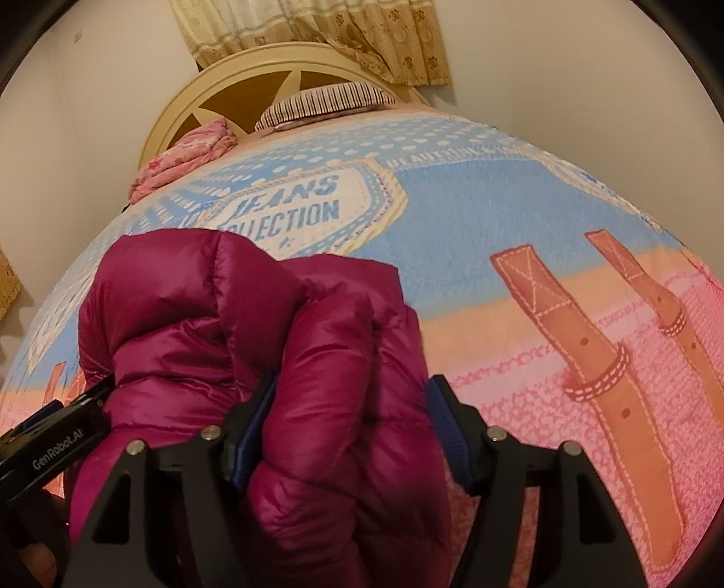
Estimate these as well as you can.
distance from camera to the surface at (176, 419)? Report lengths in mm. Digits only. 88
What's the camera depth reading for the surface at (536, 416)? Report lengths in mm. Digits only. 112
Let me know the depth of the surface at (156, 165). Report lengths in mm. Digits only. 943
